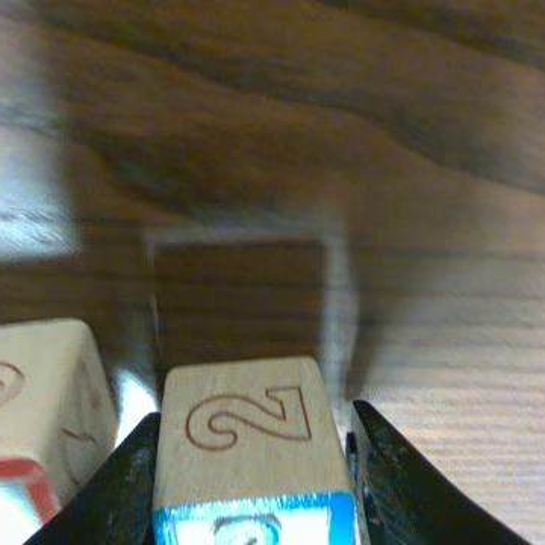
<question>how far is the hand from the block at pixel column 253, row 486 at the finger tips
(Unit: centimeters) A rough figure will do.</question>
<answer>About 2 cm.</answer>
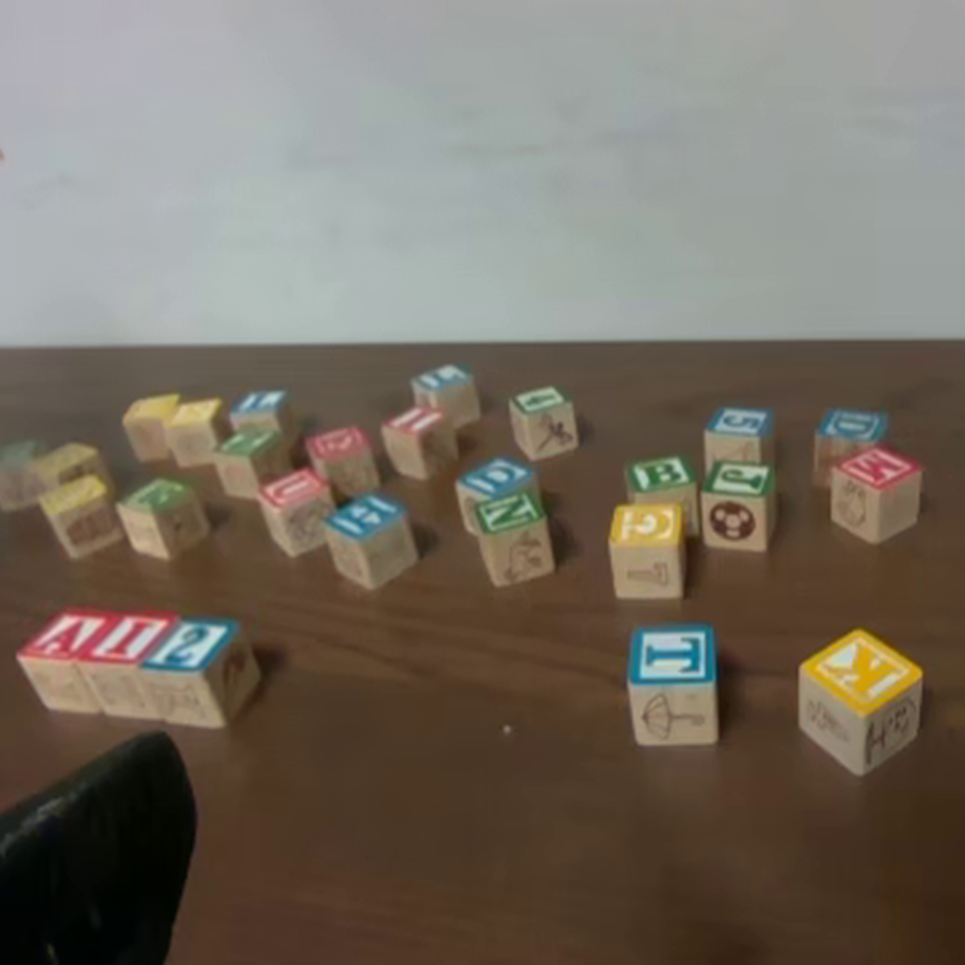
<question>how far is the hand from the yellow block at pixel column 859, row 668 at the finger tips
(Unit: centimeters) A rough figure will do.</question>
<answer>About 22 cm.</answer>
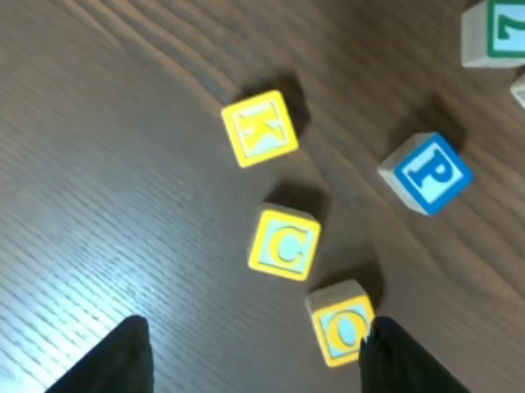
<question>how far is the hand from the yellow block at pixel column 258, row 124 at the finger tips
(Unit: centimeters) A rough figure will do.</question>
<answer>About 17 cm.</answer>
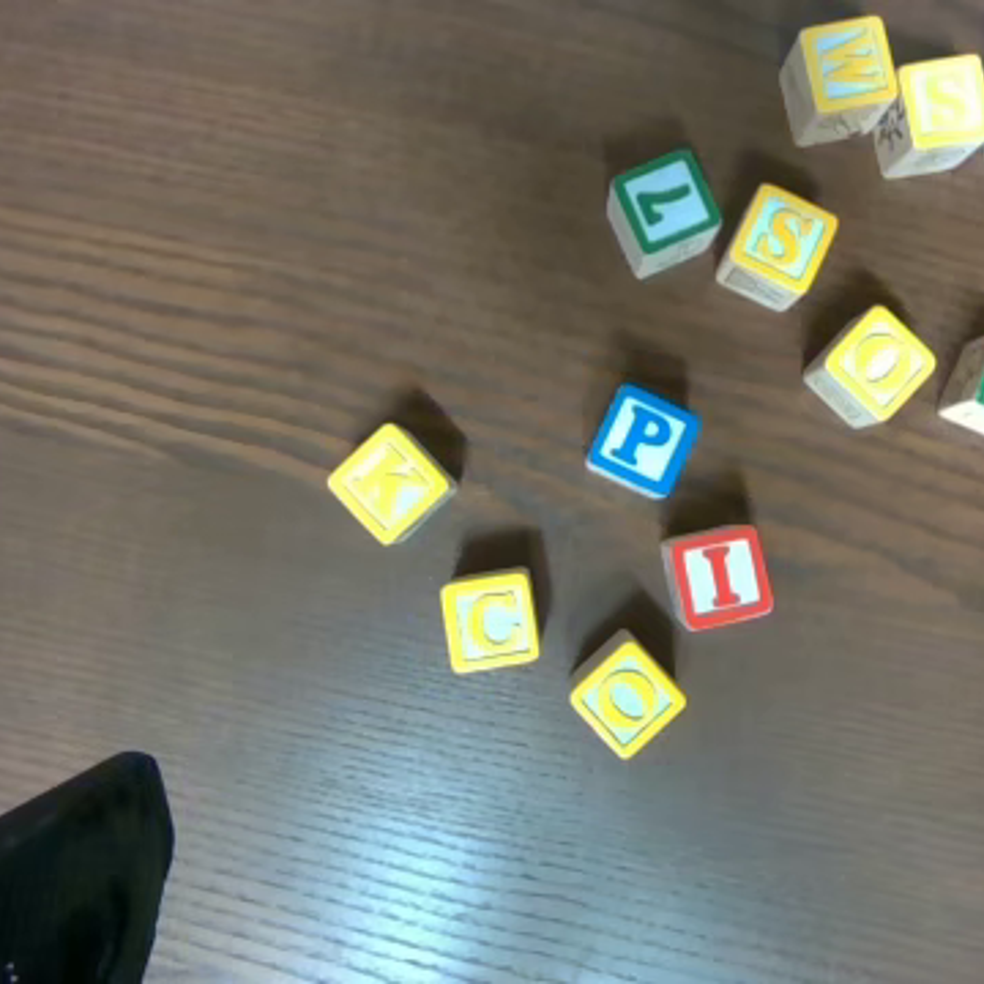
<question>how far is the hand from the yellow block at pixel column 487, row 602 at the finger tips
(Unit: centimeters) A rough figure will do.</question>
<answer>About 20 cm.</answer>
